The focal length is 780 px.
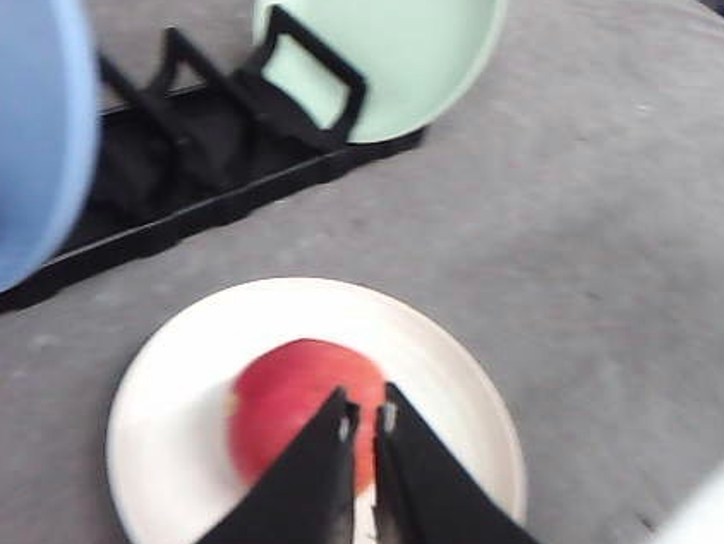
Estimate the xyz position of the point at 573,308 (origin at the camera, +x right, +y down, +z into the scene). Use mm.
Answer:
(144, 24, 532)

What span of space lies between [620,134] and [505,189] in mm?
162

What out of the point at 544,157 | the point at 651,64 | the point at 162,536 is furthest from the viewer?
the point at 651,64

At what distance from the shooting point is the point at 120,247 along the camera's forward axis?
45.6cm

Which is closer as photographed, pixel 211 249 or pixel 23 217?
pixel 23 217

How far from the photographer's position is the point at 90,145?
0.34 metres

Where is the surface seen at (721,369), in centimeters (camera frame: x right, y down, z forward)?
(24.0, 6.5, 52.6)

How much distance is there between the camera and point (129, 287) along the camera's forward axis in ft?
1.50

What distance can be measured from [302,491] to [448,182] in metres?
0.51

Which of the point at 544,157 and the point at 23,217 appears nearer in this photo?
the point at 23,217

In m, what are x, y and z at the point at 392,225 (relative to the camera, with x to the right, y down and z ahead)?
(0.021, -0.033, 0.543)

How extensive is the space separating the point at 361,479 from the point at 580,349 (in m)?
0.42

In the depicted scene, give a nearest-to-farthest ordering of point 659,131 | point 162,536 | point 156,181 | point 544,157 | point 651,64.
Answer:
point 162,536 < point 156,181 < point 544,157 < point 659,131 < point 651,64

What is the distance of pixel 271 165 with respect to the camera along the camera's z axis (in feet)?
1.76

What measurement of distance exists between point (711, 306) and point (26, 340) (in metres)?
0.46

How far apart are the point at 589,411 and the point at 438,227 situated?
162 mm

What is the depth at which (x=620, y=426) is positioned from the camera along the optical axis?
47.5cm

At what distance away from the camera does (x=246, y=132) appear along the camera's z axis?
488 mm

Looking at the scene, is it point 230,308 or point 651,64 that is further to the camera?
point 651,64

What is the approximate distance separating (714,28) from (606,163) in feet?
1.21

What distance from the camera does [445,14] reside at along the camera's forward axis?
54.8 cm

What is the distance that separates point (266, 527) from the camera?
0.280 feet

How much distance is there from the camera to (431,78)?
1.787 ft
